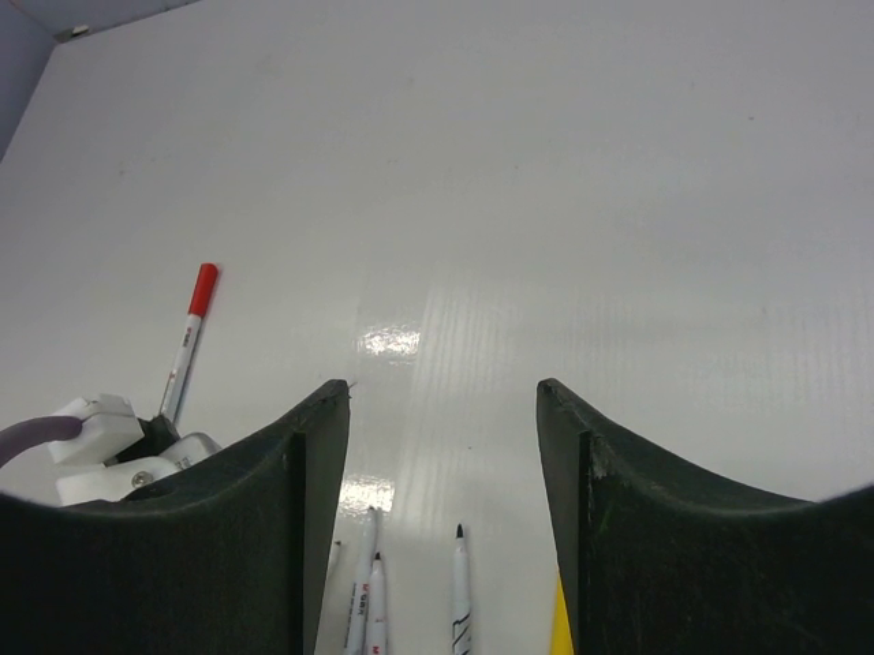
Operator: Between the claim that the red cap at pixel (208, 276) is further left than the pen at pixel (459, 560) and the claim that the pen at pixel (459, 560) is further left than the red cap at pixel (208, 276), which is mistaken, the second claim or the first claim?
(A) the second claim
(B) the first claim
Robot: A
Operator: Seen by the camera, which item is not farther left, the pen at pixel (459, 560) or the red cap at pixel (208, 276)?
(A) the red cap
(B) the pen
Robot: B
Operator: Picture a shutter sliding up over the image from the bottom. Which gets covered first: the red cap at pixel (208, 276) or the pen at pixel (459, 560)?
(A) the red cap
(B) the pen
Robot: B
Operator: If the camera fired its flash, would the pen at pixel (459, 560) catch more of that light than the red cap at pixel (208, 276)?
(A) no
(B) yes
Robot: B
